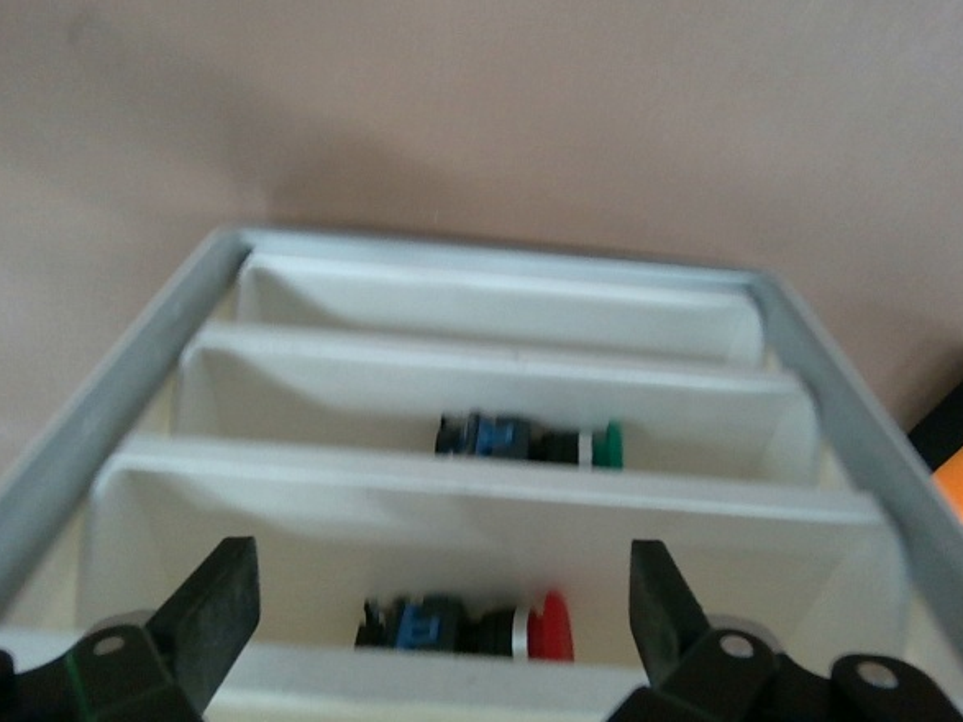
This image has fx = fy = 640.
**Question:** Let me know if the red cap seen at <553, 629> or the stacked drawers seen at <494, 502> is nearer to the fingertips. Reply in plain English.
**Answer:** The answer is the stacked drawers.

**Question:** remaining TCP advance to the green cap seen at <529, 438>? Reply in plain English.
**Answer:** 103 millimetres in the pointing direction.

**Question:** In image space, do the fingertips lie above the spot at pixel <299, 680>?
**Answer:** Yes.

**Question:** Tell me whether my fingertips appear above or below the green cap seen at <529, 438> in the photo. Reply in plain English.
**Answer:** In the photo, the fingertips are below the green cap seen at <529, 438>.

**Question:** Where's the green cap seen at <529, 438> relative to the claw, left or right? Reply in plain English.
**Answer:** My answer: right.

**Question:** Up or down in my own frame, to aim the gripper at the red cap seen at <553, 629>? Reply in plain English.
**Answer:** It's down in the gripper's frame.

